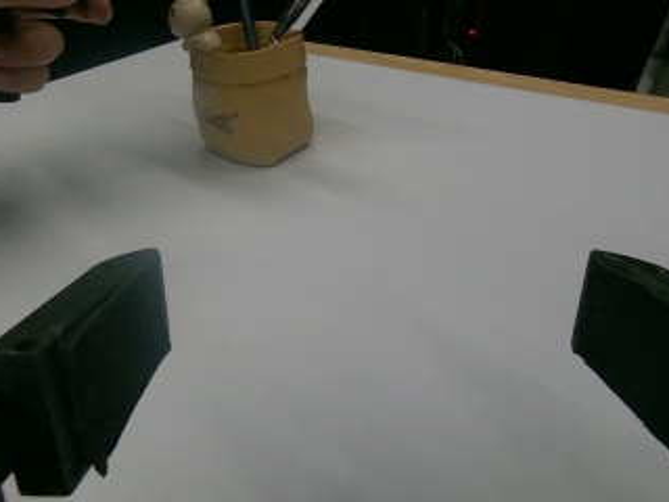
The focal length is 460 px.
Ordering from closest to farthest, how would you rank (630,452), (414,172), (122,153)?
(630,452) → (414,172) → (122,153)

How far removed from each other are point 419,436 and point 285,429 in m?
0.046

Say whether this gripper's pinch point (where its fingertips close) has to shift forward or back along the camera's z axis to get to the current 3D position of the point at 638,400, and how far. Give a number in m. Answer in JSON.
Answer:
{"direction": "back", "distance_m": 0.034}

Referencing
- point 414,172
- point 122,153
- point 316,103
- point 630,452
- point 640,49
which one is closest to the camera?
point 630,452

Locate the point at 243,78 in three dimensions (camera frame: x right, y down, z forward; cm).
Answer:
(-5.5, -10.4, 27.2)

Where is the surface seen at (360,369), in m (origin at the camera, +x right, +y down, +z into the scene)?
(0.010, 0.046, 0.178)

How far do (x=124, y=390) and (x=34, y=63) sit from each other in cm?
25.2

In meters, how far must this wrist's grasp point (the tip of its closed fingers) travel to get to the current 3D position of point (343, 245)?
0.127

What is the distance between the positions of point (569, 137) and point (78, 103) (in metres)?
0.436

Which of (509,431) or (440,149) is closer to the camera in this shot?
(509,431)

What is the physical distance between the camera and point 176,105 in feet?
1.367

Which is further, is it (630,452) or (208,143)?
(208,143)

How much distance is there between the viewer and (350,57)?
55.3 cm

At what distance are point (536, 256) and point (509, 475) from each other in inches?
4.47

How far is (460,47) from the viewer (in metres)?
1.877

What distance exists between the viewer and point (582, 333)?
0.299 feet

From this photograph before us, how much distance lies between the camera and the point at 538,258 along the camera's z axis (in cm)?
22.1

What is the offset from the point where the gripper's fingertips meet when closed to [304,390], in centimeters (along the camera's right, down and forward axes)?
(-1.9, 4.6, 5.9)

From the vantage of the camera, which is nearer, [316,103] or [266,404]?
[266,404]

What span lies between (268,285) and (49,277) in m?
0.119

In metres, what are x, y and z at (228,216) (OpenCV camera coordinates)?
(-0.062, -0.020, 0.267)

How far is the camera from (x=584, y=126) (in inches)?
12.92

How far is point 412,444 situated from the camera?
152mm

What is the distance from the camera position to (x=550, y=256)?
22.2cm

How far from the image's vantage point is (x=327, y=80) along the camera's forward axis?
0.444 metres

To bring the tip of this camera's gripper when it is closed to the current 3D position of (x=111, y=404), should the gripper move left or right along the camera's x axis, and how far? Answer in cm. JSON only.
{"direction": "left", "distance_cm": 4.2}

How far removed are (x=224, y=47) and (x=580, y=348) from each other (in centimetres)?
29.9
